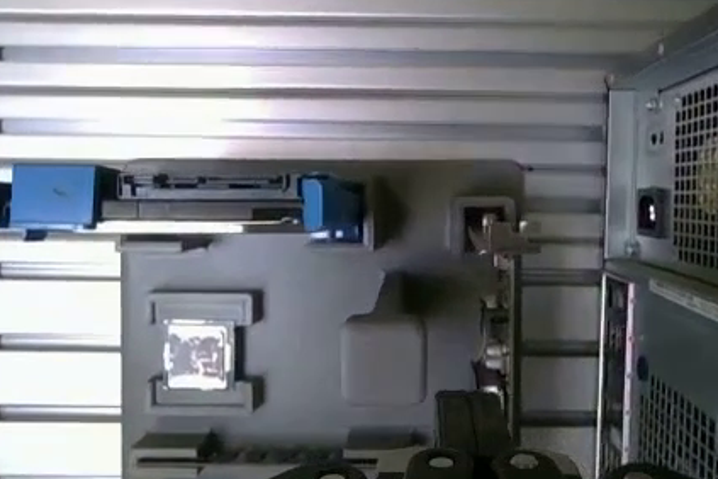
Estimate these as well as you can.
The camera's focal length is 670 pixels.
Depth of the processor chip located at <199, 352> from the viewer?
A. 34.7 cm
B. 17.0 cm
A.
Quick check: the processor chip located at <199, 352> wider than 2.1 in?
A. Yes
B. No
B.
